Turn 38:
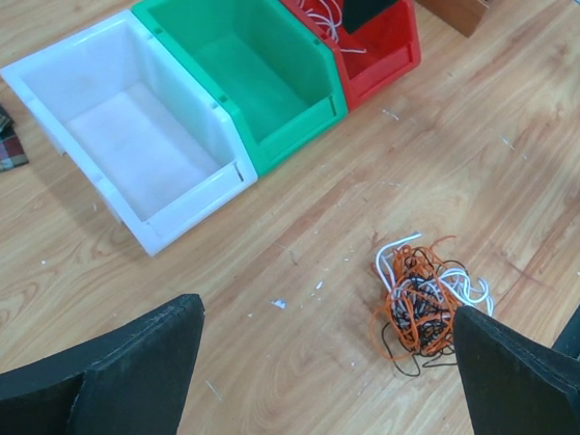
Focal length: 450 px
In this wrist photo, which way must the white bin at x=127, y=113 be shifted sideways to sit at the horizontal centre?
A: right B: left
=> A
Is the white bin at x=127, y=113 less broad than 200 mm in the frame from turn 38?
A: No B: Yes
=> B
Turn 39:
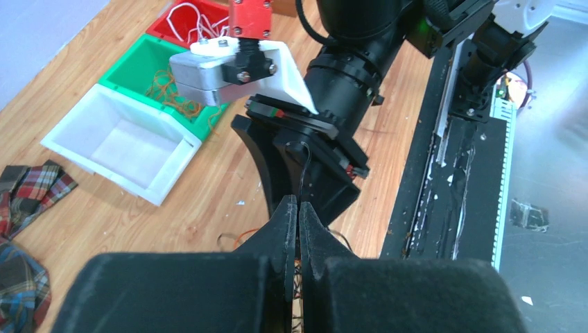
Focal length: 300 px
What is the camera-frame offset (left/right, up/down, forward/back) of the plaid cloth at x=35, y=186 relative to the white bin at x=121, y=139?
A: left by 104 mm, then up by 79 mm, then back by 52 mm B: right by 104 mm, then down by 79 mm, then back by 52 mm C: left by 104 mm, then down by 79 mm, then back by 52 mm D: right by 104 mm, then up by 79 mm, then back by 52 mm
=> C
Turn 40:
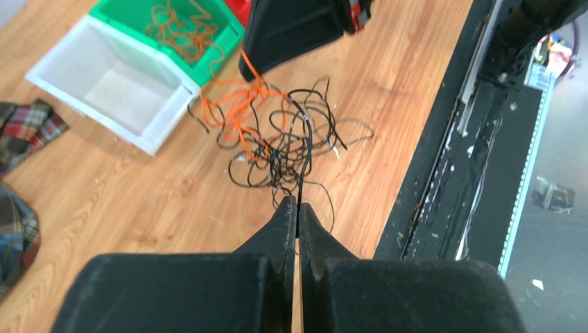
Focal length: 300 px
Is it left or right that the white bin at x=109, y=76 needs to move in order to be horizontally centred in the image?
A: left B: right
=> B
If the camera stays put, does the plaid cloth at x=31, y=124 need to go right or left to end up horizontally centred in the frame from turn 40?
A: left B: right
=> B
